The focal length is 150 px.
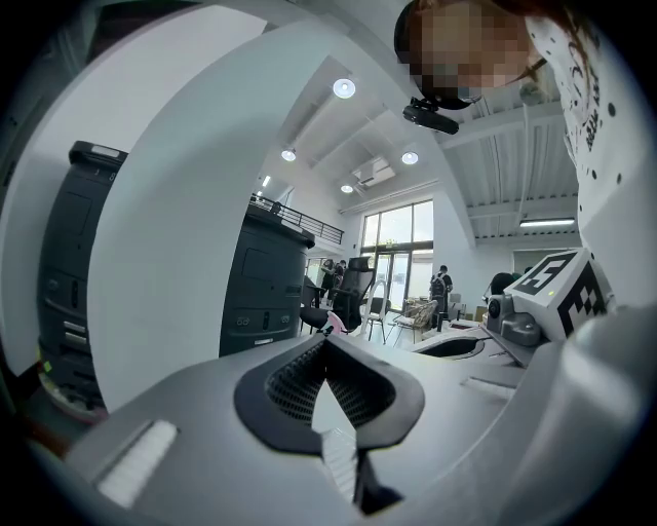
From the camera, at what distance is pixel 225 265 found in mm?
187

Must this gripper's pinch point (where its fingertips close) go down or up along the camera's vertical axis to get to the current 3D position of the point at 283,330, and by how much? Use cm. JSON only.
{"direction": "down", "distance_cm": 31.7}

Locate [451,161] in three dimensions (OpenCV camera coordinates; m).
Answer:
(1.638, -1.288, 1.518)

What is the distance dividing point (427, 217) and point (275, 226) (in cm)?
567.1

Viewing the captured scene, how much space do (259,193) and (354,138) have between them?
13.244ft

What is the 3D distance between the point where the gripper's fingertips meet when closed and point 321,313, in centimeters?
143.4

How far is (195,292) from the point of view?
0.526 ft

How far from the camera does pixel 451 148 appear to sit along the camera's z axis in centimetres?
133.6

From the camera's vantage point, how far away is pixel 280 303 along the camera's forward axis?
0.728 metres

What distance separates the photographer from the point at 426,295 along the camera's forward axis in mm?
4381

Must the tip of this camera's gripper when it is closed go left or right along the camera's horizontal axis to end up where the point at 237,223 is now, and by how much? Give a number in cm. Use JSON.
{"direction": "left", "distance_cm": 13.4}

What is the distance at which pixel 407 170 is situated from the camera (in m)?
4.899

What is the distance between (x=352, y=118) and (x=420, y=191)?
3.331m

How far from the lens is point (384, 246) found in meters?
6.030

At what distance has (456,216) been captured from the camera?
382.0 centimetres

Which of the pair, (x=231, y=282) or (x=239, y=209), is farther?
(x=231, y=282)

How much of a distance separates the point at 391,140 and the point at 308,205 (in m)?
3.992

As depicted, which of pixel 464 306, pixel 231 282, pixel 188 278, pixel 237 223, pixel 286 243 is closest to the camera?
pixel 188 278

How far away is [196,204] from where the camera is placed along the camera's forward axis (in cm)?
16.0

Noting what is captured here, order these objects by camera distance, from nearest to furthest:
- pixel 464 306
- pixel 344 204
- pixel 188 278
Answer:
pixel 188 278, pixel 464 306, pixel 344 204

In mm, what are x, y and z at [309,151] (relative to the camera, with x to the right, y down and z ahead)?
(-682, -4099, 5183)

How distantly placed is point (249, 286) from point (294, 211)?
589.1 centimetres

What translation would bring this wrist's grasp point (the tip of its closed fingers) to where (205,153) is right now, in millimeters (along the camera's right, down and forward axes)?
(-179, -202, 48)

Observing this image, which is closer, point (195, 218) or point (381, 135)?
point (195, 218)

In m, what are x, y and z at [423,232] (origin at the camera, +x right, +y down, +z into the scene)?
(3.316, -0.906, 4.801)

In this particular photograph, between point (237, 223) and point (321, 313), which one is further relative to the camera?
point (321, 313)

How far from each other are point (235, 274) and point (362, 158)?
6.027 metres
